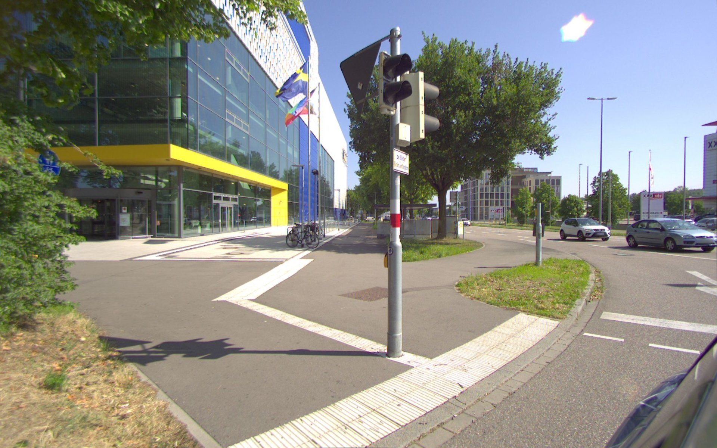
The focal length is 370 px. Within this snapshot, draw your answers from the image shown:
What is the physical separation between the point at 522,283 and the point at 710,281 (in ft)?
15.8

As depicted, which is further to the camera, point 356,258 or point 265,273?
point 356,258

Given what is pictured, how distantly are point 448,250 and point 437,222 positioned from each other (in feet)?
37.6

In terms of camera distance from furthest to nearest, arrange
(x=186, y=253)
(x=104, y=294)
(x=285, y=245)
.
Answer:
(x=285, y=245), (x=186, y=253), (x=104, y=294)

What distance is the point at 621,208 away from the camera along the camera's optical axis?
202 ft

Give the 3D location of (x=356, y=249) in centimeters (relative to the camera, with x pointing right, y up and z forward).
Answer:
(15, -141, 1822)

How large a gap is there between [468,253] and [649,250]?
8.89 m

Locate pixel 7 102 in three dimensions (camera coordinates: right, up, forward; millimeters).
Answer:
(-4356, 1418, 4667)

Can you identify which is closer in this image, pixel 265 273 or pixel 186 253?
pixel 265 273

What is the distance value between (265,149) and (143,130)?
11144 millimetres

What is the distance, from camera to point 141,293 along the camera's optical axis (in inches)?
336

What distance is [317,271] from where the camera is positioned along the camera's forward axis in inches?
436

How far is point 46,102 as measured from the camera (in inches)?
230

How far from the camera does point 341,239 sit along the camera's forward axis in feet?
81.7

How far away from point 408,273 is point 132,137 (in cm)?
3961

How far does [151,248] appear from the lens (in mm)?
17649

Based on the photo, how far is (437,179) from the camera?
72.5 ft

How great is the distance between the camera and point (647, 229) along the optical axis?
731 inches

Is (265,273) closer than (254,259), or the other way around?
(265,273)

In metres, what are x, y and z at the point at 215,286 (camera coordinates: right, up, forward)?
(-3.33, -1.55, 8.92)

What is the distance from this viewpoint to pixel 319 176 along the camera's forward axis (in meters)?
24.8

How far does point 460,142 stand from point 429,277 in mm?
11692

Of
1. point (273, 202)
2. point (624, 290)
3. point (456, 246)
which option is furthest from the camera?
point (273, 202)
